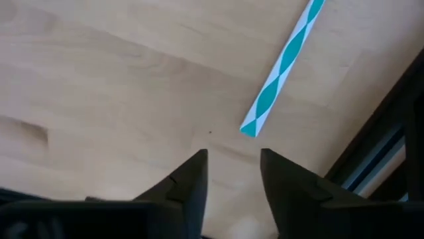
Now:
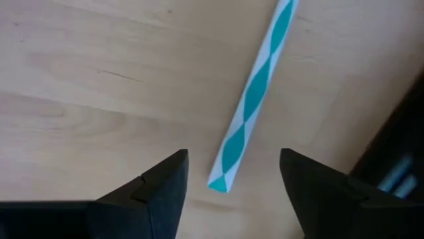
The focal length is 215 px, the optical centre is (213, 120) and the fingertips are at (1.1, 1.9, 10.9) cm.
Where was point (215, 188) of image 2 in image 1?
[246, 133]
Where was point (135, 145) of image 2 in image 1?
[189, 89]
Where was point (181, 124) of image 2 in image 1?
[229, 74]
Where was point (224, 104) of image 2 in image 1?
[265, 61]
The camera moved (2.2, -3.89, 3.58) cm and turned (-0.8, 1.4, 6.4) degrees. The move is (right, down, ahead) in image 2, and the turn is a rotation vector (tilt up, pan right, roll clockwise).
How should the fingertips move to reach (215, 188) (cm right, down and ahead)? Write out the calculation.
Match in image 1: (246, 133)
Lens distortion: small
Corrected for the turn = (246, 133) rotated by (0.8, -1.4, -6.4) degrees = (242, 127)
Parallax in y = 127 - 188 = -61 px
Pixels from centre = 127 - 120 = 7 px
Depth = (focal length * move down - pixels from centre * move ahead) / parallax = (215 * (-3.89) - 7 * 3.58) / (-61) = (-836.35 - 25.06) / (-61) = -861.41 / (-61) = 14.1 cm
Right of the camera = (x - centre x) * depth / focal length = (215 - 213) * 14.1 / 215 = 0.1 cm
Down from the camera = (y - centre y) * depth / focal length = (188 - 120) * 14.1 / 215 = 4.5 cm
From the fingertips = (right, down, depth) - fingertips = (0.1, 4.5, 14.1) - (1.1, 1.9, 10.9) = (-1.0, 2.6, 3.2) cm
Is that point where the fingertips would close? no
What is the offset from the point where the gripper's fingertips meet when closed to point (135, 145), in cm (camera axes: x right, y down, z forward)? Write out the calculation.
Match in image 1: (189, 89)
Lens distortion: small
Corrected for the turn = (189, 89) rotated by (0.8, -1.4, -6.4) degrees = (180, 89)
Parallax in y = 89 - 145 = -56 px
Pixels from centre = 89 - 120 = -31 px
Depth = (focal length * move down - pixels from centre * move ahead) / parallax = (215 * (-3.89) - (-31) * 3.58) / (-56) = (-836.35 - (-110.98)) / (-56) = -725.37 / (-56) = 13.0 cm
Right of the camera = (x - centre x) * depth / focal length = (135 - 213) * 13.0 / 215 = -4.7 cm
Down from the camera = (y - centre y) * depth / focal length = (145 - 120) * 13.0 / 215 = 1.5 cm
From the fingertips = (right, down, depth) - fingertips = (-4.7, 1.5, 13.0) - (1.1, 1.9, 10.9) = (-5.8, -0.4, 2.1) cm
Is that point where the fingertips would close? no
